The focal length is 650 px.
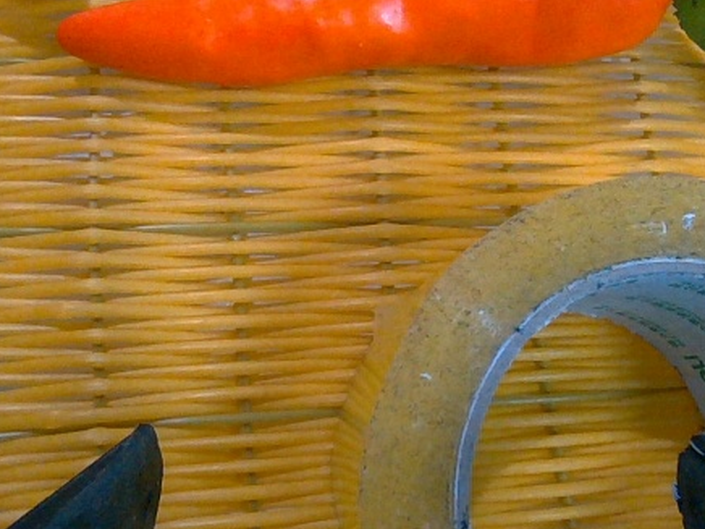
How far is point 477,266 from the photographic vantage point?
10.3cm

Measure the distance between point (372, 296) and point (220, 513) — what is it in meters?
0.059

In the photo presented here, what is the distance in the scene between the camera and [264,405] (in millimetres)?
144

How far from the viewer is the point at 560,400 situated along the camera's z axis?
152mm

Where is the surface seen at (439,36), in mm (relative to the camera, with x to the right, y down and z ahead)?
(19, -51, 149)

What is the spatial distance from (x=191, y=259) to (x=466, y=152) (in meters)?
0.072

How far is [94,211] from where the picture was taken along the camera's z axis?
0.147 m

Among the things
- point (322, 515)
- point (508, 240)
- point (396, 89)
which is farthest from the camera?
point (396, 89)

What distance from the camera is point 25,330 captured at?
0.454 feet

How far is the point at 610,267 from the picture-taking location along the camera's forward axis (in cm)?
10.6

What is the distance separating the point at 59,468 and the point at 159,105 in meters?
0.085

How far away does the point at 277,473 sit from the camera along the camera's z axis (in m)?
0.141

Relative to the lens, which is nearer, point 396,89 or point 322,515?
point 322,515

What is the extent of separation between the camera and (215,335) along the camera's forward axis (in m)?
0.146

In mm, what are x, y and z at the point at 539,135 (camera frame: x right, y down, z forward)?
(48, -33, 167)

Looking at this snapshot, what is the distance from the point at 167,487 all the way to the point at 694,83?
169mm

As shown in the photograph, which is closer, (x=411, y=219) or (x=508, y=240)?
(x=508, y=240)

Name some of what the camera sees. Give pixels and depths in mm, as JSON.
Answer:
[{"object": "tape", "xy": [565, 245], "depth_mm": 106}]
